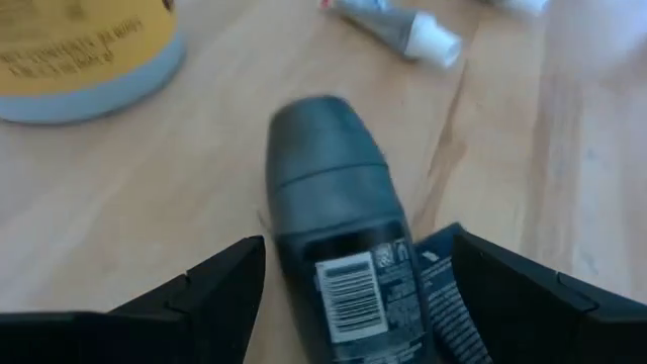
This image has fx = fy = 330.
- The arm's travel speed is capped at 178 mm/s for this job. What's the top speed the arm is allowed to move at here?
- 178 mm/s
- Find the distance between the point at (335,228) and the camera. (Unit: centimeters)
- 8.6 cm.
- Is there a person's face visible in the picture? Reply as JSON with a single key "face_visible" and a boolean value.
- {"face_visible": false}
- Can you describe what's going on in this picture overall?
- A dark bottle-like container with a rounded cap and a barcode label sits between two black gripper fingers above a light wooden surface. Behind it are a container with a yellow label and a small tube with a white cap, both cut off by the frame. The image is rather blurry.
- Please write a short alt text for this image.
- A dark, capped container with a barcode between black gripper fingers over a wooden surface.
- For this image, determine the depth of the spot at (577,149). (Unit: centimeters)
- 16.3 cm.
